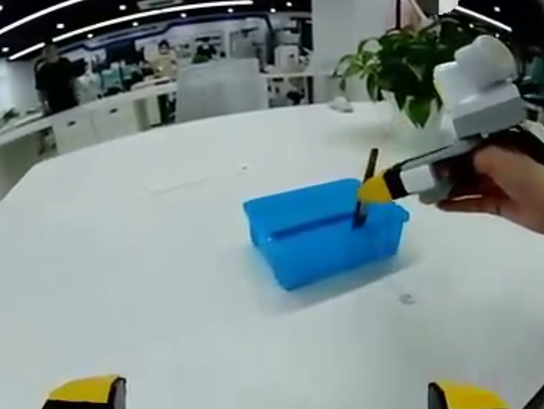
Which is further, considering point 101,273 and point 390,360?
point 101,273

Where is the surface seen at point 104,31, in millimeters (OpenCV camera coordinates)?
(-2734, -2879, 4032)

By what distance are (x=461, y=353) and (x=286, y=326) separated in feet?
0.564

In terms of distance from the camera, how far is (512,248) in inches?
13.72

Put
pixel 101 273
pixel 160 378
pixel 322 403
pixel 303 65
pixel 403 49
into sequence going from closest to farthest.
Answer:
pixel 322 403
pixel 160 378
pixel 101 273
pixel 403 49
pixel 303 65

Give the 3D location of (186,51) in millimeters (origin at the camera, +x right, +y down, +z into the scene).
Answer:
(-1417, -2552, 4601)

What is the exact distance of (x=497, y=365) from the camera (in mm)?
204

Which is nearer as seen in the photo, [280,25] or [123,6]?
[123,6]

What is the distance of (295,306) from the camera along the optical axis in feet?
0.996

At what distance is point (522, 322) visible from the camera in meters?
0.239

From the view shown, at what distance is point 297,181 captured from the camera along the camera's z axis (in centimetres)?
56.9

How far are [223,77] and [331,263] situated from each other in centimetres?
144.7

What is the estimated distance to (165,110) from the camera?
3298 millimetres

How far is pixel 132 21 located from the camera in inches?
161.62

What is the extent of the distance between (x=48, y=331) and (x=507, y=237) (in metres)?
0.632

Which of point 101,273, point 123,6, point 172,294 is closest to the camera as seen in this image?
point 172,294

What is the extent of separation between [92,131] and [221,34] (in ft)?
10.987

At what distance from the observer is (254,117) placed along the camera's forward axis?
1052 mm

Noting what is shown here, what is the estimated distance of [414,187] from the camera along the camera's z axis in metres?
0.252

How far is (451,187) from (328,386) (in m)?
0.200

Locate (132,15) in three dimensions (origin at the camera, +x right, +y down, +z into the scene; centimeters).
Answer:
(-225.1, -310.3, 404.3)

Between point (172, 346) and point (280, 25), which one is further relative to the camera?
point (280, 25)

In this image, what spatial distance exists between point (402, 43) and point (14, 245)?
93.4cm
